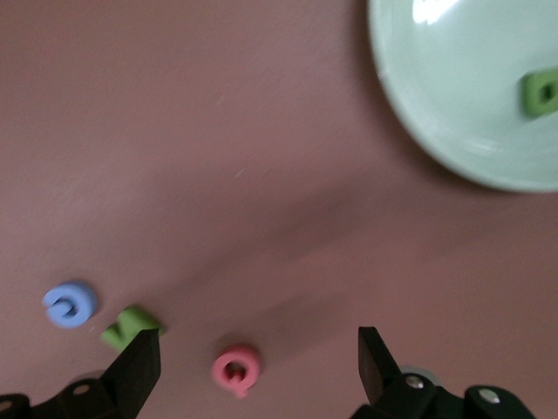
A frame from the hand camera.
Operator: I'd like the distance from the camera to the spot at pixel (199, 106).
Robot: I'd estimate 20.4 cm.
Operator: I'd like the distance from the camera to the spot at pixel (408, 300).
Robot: I'd estimate 23.2 cm.
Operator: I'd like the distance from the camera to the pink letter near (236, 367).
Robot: I'd estimate 24.7 cm.
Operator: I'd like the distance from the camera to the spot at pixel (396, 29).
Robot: I'd estimate 17.9 cm.
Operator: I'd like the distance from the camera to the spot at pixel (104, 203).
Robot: I'd estimate 21.9 cm.
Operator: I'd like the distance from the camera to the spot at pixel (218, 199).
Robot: I'd estimate 21.7 cm.
